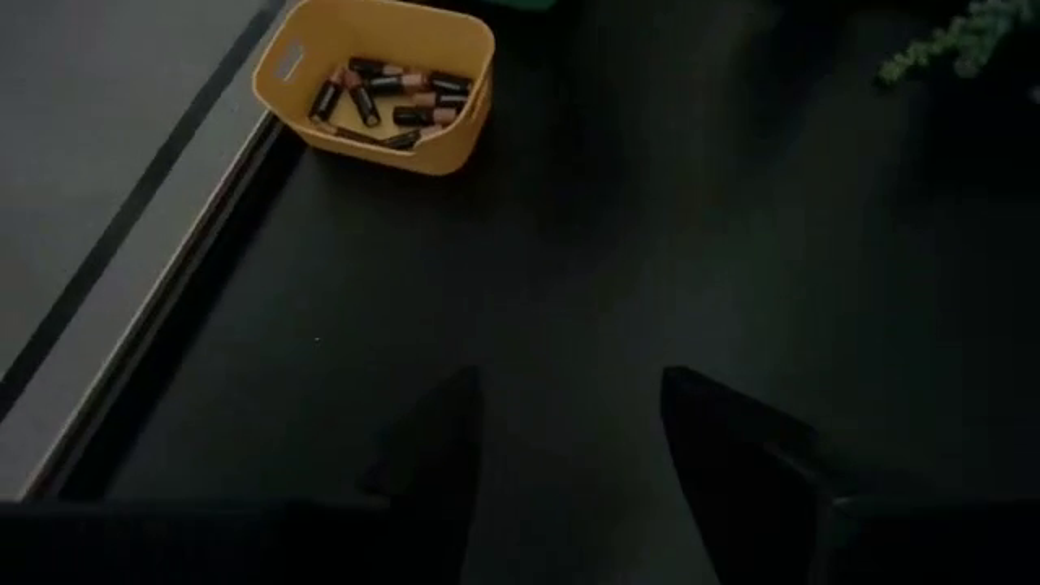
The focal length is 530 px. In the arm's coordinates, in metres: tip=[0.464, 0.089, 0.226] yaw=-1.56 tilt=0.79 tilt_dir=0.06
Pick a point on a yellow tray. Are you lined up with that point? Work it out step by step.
Yellow tray: at (374, 85)
Where the gripper would land, going straight down: (563, 487)
Error right in the image ≈ -0.134 m
Error up in the image ≈ 0.286 m
Image right, in the arm's axes = (cos(yaw), sin(yaw)) = (cos(-1.56), sin(-1.56)) = (0.011, -1.000)
Image up, in the arm's axes = (-sin(yaw), cos(yaw)) = (1.000, 0.011)
Move = error right · image right + error up · image up = -0.134 · (0.011, -1.000) + 0.286 · (1.000, 0.011) = (0.285, 0.137) m
Goal = tip + move = (0.464, 0.089) + (0.285, 0.137) = (0.749, 0.226) m
Distance to move = √(0.285² + 0.137²) = 0.316 m
Lined up (within 0.02 m)? 0.316 ≥ 0.02, so no
